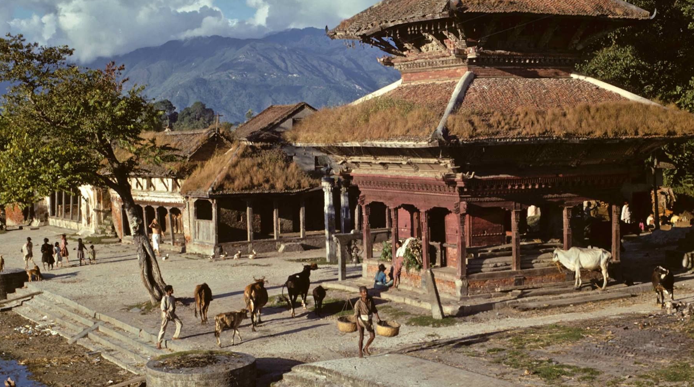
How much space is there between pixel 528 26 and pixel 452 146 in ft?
17.4

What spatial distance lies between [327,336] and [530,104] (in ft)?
27.0

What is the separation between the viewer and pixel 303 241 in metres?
40.1

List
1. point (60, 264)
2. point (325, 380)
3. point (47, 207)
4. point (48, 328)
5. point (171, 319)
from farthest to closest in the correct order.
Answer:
point (47, 207) > point (60, 264) > point (48, 328) > point (171, 319) > point (325, 380)

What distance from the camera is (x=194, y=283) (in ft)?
99.5

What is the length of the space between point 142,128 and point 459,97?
9.95 meters

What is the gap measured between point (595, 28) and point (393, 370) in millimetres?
13363

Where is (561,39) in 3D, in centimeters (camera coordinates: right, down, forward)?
(617, -445, 2527)

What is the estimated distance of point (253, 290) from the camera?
21.7 m

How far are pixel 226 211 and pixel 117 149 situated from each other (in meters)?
8.70

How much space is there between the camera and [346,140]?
2428 centimetres

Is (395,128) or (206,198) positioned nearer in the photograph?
(395,128)

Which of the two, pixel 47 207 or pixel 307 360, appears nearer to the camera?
pixel 307 360

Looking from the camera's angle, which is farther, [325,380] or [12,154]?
[12,154]

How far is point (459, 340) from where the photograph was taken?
1931 cm

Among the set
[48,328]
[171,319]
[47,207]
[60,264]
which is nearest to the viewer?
[171,319]

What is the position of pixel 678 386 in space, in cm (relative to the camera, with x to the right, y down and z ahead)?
(560, 326, 1480)

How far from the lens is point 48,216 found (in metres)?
54.7

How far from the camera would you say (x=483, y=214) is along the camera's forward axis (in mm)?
24162

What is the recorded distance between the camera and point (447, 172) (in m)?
22.4

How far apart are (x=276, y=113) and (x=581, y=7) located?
71.2 ft

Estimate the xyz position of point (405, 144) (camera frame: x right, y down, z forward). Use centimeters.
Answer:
(147, -125, 2206)

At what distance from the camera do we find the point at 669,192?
137ft
